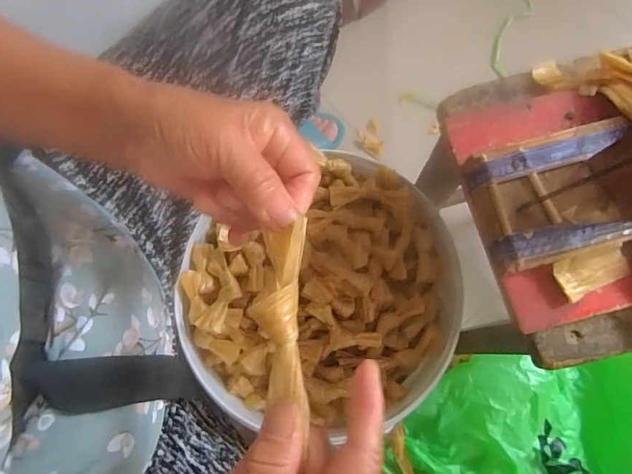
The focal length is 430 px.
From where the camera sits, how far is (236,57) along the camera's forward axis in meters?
0.35

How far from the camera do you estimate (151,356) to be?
0.32 metres

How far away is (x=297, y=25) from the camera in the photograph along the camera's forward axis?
36.1 centimetres

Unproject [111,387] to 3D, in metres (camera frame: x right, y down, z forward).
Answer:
(-0.132, 0.096, 0.283)

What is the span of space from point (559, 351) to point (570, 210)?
98 mm

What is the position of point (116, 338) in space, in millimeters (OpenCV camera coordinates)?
(-132, 66, 290)

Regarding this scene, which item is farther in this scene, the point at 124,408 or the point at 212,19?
the point at 212,19

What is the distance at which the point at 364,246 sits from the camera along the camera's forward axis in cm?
43.8

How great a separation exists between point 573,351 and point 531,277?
58 mm

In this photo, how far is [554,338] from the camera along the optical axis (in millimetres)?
303

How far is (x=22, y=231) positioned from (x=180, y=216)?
0.402ft

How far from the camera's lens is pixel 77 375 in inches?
10.56

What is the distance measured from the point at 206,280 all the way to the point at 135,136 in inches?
8.99

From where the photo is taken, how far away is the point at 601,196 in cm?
29.9

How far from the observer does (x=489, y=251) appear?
0.990 feet

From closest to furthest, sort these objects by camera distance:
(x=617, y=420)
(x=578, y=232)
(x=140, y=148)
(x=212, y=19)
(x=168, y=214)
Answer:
(x=140, y=148) < (x=578, y=232) < (x=212, y=19) < (x=168, y=214) < (x=617, y=420)

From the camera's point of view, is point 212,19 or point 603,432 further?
point 603,432

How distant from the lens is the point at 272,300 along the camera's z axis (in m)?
0.22

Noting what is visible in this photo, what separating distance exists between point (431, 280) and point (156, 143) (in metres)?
0.31

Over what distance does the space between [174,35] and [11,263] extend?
215mm

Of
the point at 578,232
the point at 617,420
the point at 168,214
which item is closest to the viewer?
the point at 578,232

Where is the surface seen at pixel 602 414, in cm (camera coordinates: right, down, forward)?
(41.0, 25.3, 62.4)

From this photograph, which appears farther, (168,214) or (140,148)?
(168,214)
